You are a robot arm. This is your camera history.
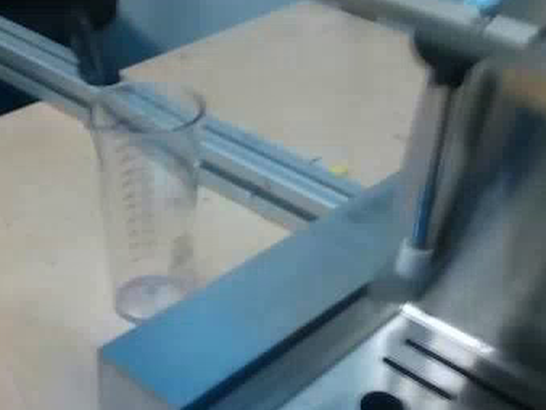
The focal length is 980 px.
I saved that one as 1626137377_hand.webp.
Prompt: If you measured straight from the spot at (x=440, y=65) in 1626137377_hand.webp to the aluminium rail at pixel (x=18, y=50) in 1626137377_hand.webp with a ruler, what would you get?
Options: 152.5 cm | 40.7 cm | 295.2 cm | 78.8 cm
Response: 40.7 cm

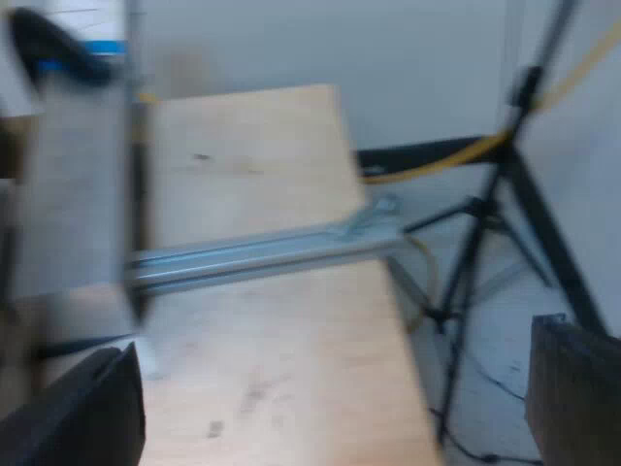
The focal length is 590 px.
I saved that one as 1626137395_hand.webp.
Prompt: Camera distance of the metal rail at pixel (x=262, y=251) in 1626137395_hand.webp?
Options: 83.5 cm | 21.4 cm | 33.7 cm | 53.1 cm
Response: 53.1 cm

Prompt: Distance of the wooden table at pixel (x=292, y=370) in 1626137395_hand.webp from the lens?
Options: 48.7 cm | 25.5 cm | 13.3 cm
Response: 48.7 cm

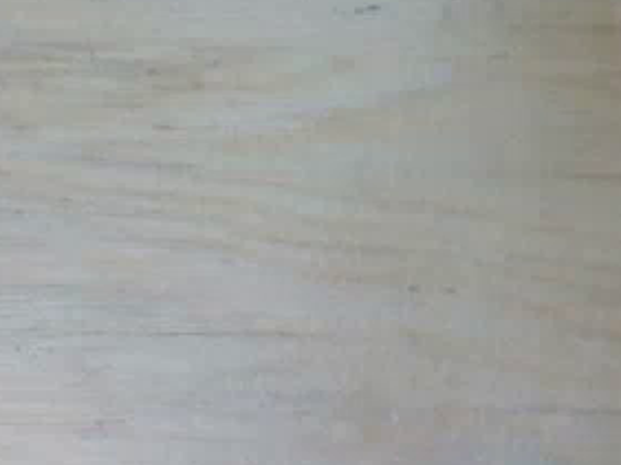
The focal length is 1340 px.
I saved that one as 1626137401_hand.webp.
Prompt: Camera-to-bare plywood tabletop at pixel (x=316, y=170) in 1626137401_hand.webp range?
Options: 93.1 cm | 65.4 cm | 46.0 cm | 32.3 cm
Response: 32.3 cm

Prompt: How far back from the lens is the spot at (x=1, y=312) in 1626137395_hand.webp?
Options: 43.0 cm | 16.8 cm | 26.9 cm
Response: 43.0 cm

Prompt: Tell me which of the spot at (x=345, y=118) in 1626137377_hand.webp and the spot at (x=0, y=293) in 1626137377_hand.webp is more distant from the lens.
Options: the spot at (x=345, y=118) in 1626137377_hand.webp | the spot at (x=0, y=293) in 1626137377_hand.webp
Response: the spot at (x=345, y=118) in 1626137377_hand.webp

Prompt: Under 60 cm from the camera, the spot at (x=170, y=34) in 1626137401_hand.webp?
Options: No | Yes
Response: Yes

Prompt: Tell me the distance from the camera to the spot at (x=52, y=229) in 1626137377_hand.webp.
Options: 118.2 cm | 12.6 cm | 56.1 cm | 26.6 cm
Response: 56.1 cm

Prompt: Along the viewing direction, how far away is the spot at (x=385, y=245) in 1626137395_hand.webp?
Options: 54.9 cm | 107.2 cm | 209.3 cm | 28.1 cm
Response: 54.9 cm

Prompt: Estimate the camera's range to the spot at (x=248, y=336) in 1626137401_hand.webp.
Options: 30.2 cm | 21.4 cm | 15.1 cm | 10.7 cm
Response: 30.2 cm

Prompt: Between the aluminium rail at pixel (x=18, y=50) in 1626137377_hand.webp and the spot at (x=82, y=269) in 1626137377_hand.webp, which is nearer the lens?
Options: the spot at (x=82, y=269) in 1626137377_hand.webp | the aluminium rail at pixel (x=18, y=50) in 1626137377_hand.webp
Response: the spot at (x=82, y=269) in 1626137377_hand.webp

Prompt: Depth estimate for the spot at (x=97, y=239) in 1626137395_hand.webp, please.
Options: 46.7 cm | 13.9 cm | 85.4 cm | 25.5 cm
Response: 46.7 cm

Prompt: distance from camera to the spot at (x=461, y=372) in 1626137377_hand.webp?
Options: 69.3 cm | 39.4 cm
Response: 39.4 cm

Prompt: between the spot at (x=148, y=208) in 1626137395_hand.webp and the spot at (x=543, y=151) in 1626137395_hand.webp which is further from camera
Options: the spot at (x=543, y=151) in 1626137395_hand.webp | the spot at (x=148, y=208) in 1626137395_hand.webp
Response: the spot at (x=543, y=151) in 1626137395_hand.webp

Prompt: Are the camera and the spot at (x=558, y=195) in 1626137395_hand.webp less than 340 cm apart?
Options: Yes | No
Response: Yes

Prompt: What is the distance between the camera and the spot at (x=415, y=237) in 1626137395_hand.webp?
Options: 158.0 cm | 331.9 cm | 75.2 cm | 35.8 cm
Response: 158.0 cm

